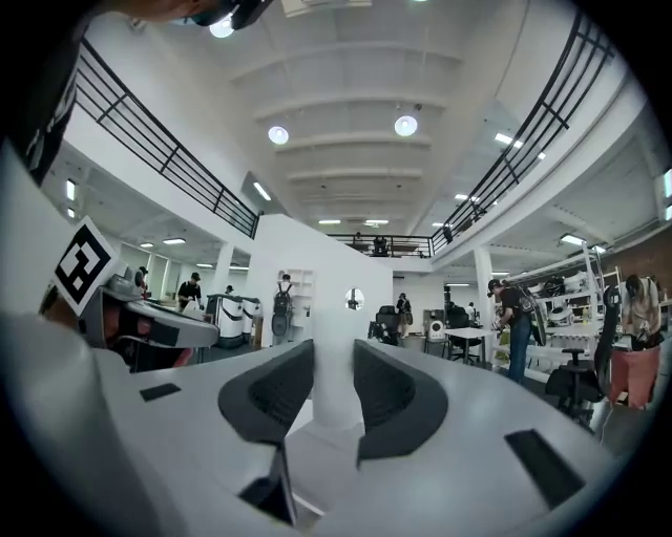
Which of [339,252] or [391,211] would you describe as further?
[391,211]

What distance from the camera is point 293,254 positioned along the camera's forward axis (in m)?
3.98

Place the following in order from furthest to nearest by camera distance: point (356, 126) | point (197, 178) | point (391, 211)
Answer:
point (391, 211), point (356, 126), point (197, 178)

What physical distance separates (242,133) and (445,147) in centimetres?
571.9

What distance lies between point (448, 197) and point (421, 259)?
3.21 metres

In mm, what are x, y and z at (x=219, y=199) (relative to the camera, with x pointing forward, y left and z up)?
(3136, 2764, 1562)

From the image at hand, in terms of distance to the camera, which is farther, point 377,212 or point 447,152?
point 377,212

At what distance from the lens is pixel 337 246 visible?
154.92 inches

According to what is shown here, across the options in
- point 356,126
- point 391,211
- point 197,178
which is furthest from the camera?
point 391,211

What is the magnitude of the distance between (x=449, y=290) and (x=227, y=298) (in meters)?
7.25

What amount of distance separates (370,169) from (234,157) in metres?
4.49

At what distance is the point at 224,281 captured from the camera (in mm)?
3255

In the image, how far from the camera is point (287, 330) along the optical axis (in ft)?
8.93

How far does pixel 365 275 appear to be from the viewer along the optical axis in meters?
3.70

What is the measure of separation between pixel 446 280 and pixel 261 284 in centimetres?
651.6

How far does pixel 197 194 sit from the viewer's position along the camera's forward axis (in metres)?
2.72

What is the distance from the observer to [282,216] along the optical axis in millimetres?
4380

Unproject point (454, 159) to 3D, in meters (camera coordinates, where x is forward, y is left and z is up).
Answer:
(3.190, -3.145, 2.813)

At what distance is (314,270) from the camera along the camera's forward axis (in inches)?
149.94

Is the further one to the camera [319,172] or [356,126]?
[319,172]

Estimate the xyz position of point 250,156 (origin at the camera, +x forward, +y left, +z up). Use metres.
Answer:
(3.868, 2.558, 3.248)

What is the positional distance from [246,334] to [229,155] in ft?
14.79

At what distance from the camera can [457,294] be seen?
543.0cm
